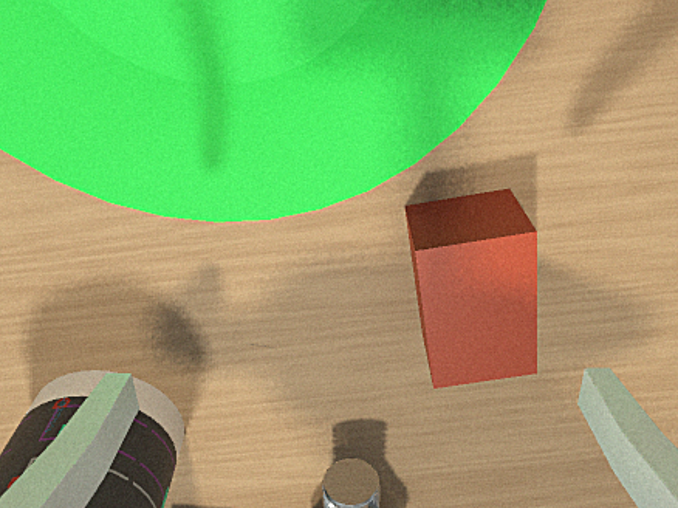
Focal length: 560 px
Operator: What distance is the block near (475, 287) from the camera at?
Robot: 18.3 centimetres
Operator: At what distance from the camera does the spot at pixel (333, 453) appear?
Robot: 27.3 centimetres
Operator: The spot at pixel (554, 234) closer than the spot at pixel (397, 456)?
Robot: yes
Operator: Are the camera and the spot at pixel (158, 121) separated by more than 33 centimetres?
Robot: no
